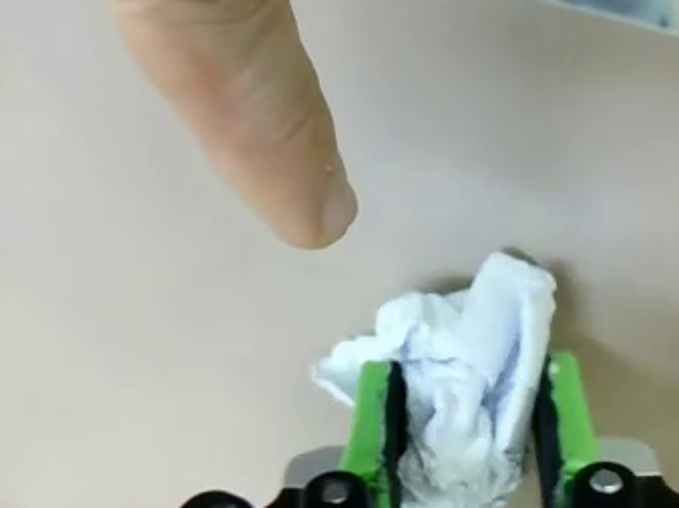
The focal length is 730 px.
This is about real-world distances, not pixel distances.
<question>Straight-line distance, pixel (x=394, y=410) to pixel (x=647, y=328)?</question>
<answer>6.0 cm</answer>
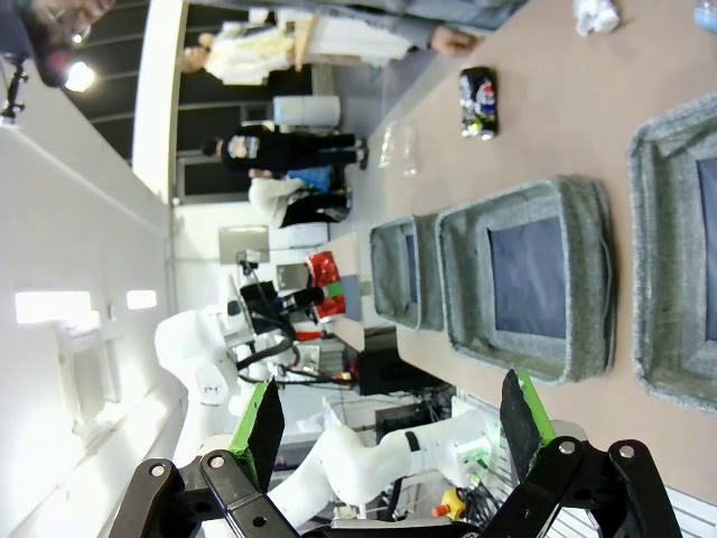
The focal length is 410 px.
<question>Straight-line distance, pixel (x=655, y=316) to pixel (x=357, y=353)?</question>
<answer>177.4 cm</answer>
